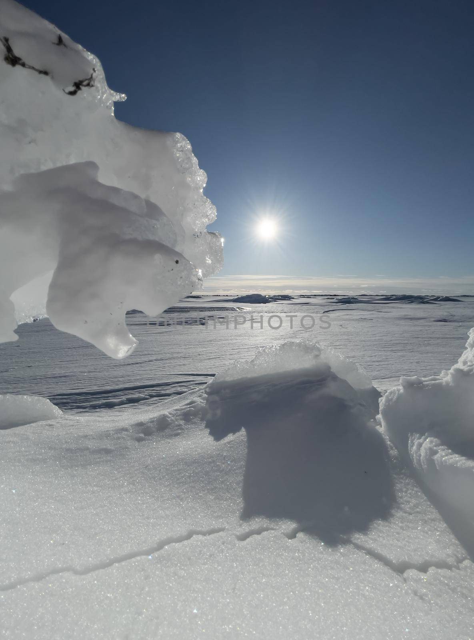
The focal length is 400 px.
Out of the ice chunk @ <297, 361> and point <351, 480>, closest to the camera is point <351, 480>.
The distance from the ice chunk @ <297, 361> to point <18, 69> is 100.0 cm.
Going straight from point <172, 144> to point <351, 480> covers 72.2 cm.
Comparing point <71, 208> with point <172, 144>, the object at greater depth is point <172, 144>.
